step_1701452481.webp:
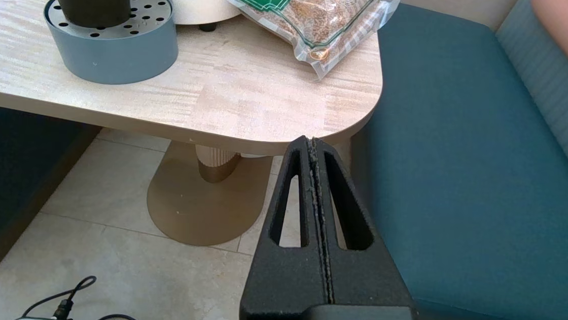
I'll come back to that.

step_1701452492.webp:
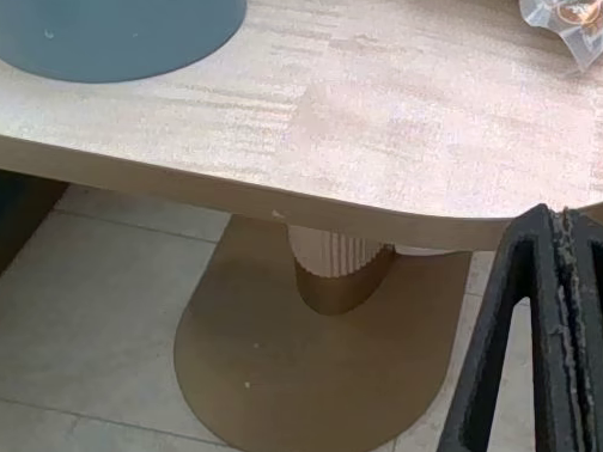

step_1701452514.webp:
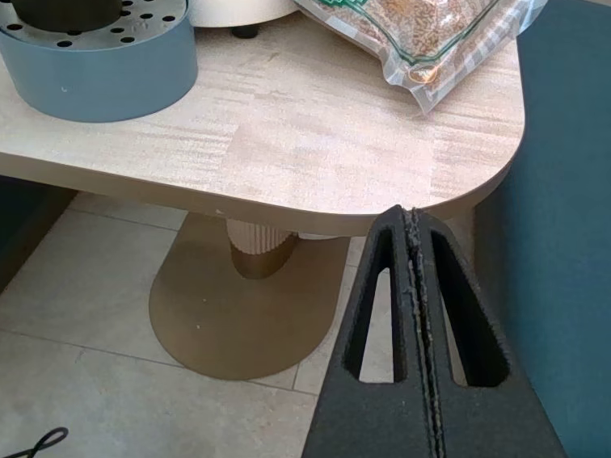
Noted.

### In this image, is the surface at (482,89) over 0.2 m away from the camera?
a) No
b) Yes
b

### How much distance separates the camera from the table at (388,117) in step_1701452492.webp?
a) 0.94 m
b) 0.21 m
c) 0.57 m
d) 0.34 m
d

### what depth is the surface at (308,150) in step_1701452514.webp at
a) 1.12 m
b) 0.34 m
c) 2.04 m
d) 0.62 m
b

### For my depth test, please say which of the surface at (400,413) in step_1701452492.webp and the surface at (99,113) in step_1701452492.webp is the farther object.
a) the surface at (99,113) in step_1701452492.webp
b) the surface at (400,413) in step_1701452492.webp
b

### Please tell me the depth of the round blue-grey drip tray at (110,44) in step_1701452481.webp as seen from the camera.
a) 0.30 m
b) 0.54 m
a

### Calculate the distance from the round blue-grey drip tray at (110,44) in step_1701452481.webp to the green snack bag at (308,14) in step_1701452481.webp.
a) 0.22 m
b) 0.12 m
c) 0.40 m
a

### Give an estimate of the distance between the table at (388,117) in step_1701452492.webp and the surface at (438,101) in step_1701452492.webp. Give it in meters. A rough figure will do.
0.03 m

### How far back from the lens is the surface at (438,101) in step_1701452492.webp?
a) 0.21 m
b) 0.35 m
b

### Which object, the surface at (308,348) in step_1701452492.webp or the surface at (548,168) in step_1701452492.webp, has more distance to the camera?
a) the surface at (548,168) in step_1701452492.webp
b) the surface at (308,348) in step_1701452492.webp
b

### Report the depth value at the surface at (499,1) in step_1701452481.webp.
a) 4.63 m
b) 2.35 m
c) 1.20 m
c

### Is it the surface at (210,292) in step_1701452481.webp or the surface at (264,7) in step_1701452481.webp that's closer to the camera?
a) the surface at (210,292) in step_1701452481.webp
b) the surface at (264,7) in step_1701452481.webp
b

